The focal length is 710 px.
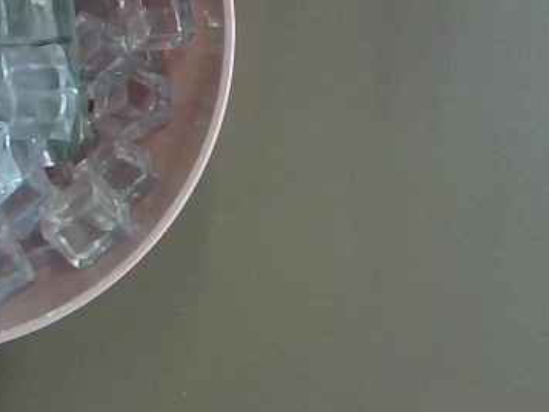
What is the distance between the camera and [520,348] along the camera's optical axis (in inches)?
13.68

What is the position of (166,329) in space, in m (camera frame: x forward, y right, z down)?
(0.323, -0.049, 0.055)

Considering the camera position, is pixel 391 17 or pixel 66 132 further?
pixel 391 17

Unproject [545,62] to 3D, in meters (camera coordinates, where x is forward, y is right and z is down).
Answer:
(0.331, 0.125, -0.067)

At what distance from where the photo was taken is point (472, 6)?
12.75 inches

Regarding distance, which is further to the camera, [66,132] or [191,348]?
[191,348]

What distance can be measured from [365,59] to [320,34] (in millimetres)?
23

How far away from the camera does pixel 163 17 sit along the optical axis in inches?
9.97

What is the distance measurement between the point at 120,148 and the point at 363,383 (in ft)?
0.546

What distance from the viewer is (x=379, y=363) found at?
0.339 metres

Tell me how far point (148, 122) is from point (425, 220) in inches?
5.51

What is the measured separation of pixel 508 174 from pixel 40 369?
230 millimetres

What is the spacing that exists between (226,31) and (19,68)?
0.215ft

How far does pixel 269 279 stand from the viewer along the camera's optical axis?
0.327 m

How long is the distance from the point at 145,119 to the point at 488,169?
0.163 metres

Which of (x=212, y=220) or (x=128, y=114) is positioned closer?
(x=128, y=114)

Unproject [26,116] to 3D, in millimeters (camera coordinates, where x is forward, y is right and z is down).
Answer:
(217, -77, -28)

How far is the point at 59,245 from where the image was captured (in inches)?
9.47

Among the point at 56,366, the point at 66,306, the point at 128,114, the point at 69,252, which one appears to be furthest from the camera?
the point at 56,366

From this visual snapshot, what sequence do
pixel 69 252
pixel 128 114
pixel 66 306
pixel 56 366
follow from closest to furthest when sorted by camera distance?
pixel 66 306 → pixel 69 252 → pixel 128 114 → pixel 56 366

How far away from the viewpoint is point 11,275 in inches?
9.40

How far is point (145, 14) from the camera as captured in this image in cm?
25.3

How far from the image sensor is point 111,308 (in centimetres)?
31.9
